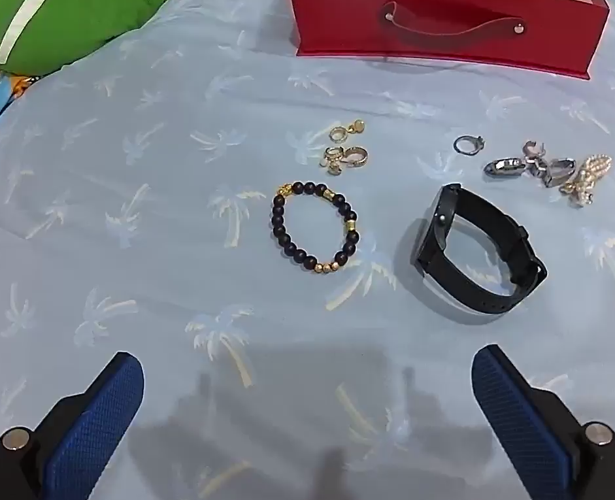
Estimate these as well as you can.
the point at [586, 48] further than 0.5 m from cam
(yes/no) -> no
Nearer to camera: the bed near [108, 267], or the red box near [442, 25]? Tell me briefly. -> The bed.
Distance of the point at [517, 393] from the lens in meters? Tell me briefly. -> The depth is 0.086 m.
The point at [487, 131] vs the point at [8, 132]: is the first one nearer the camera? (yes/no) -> yes
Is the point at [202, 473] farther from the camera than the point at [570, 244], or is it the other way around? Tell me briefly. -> The point at [570, 244] lies farther out.
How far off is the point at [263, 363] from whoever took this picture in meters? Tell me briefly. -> 0.215 m or so.
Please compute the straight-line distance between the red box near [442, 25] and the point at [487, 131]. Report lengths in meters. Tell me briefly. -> It's about 0.125 m.
